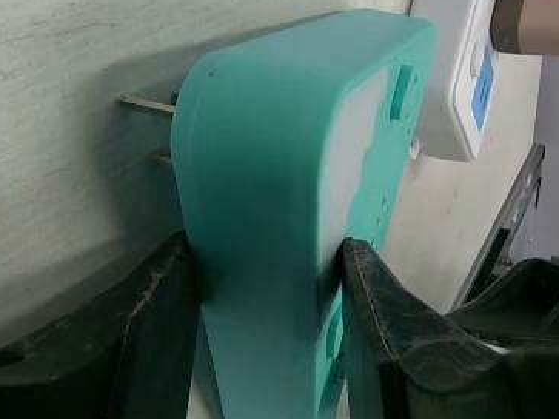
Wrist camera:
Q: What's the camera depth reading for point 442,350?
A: about 0.078 m
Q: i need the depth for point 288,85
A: about 0.110 m
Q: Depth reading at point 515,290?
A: about 0.242 m
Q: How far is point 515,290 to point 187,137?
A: about 0.178 m
